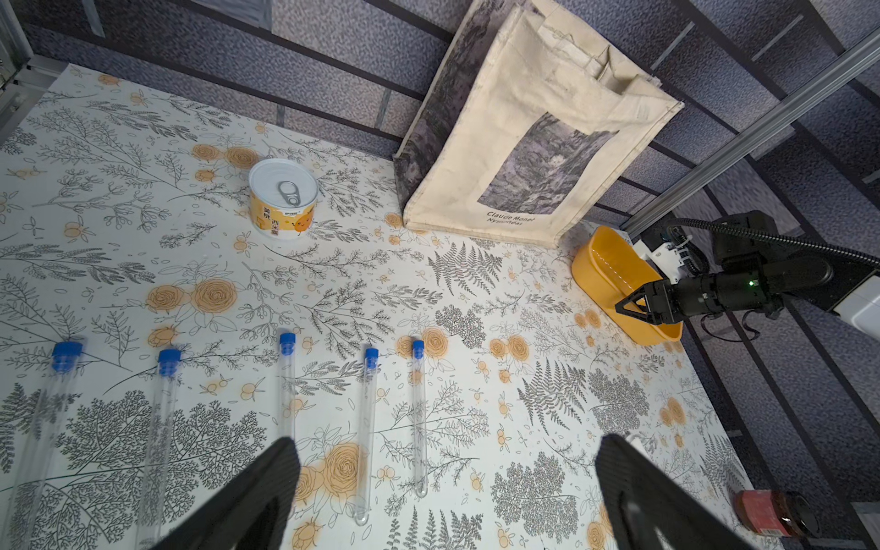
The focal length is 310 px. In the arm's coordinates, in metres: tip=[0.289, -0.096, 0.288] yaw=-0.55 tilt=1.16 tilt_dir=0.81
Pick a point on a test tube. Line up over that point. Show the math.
Test tube: at (368, 405)
Going straight down, the gripper lands at: (320, 496)
Error right in the picture: about 0.034 m
Error up in the picture: about 0.079 m
Picture right, in the arm's axes = (cos(yaw), sin(yaw)) = (cos(-0.55), sin(-0.55)) = (0.853, -0.523)
Picture up, in the arm's axes = (-sin(yaw), cos(yaw)) = (0.523, 0.853)
Move = error right * picture right + error up * picture up = 0.034 * (0.853, -0.523) + 0.079 * (0.523, 0.853) = (0.070, 0.050) m
Goal = tip + move = (0.289, -0.096) + (0.070, 0.050) = (0.359, -0.046) m
Distance to move = sqrt(0.070^2 + 0.050^2) = 0.086 m
Lined up to begin with (within 0.02 m)? 0.086 >= 0.02, so no
